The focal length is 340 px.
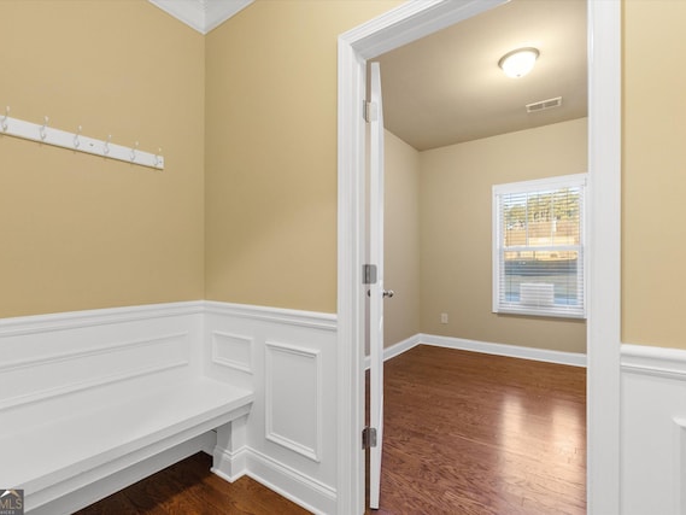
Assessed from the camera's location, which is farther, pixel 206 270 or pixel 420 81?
pixel 420 81

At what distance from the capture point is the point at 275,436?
1.77 m

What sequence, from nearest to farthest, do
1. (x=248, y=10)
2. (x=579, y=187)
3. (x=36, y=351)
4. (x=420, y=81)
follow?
(x=36, y=351) → (x=248, y=10) → (x=420, y=81) → (x=579, y=187)

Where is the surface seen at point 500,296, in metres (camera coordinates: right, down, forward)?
(2.01, 0.49, 4.39)

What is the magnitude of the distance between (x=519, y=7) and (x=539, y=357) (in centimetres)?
358

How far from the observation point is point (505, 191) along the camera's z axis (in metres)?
4.30

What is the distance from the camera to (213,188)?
2.14 m

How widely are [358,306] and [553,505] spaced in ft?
4.48

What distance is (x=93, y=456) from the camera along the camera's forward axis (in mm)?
1273

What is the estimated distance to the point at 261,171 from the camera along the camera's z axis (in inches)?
73.7

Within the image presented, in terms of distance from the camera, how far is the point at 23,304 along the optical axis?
1.47 m

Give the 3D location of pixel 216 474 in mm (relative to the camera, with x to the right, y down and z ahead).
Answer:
(-701, 1198, 1844)

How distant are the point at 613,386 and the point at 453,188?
3949 mm

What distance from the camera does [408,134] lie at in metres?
4.25

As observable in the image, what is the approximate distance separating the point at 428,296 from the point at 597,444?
385 centimetres

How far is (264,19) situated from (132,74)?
80 centimetres

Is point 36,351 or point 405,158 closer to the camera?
point 36,351

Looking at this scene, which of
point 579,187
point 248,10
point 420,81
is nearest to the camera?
point 248,10

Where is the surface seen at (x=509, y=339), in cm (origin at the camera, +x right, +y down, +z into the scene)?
(207, 102, 428)

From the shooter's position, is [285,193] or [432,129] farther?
[432,129]

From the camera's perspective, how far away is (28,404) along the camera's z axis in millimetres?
1460

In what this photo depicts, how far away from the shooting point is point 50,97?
1.55 metres

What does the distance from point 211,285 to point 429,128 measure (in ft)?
10.4
